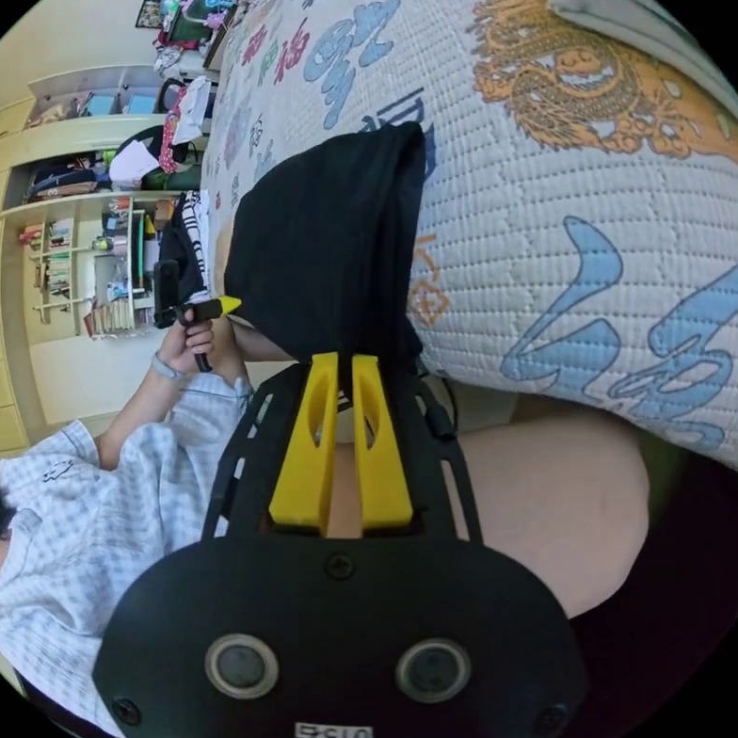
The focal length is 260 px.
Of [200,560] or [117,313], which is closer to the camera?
[200,560]

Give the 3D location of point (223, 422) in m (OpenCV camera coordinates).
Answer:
(-0.211, 0.079, 0.345)

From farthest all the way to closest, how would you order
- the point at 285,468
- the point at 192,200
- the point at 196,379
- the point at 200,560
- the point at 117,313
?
the point at 117,313 > the point at 192,200 > the point at 196,379 > the point at 285,468 > the point at 200,560

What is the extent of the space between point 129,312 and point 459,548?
7.374 feet

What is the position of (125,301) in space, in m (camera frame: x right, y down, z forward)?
(-1.754, -0.487, 1.371)

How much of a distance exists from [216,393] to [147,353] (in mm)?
2158

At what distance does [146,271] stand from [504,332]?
7.591 ft

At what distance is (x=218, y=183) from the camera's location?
1.426 feet

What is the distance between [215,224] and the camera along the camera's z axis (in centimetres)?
47.7

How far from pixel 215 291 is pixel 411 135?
0.548 metres

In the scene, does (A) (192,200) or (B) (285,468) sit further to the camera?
(A) (192,200)

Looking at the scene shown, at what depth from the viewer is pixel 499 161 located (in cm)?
9.1

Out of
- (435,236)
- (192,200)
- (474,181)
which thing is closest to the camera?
(474,181)

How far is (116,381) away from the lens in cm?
165.0

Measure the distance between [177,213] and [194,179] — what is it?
156.1 cm

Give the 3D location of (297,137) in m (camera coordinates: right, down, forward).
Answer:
(-0.066, -0.232, 0.199)

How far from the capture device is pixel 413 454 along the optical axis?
0.250 feet

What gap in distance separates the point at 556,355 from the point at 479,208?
74 mm

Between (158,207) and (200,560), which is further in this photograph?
(158,207)

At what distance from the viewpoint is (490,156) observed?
0.305 ft

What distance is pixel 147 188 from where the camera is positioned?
120.7 centimetres

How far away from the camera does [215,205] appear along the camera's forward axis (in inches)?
18.48

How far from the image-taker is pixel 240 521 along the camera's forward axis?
0.178 ft
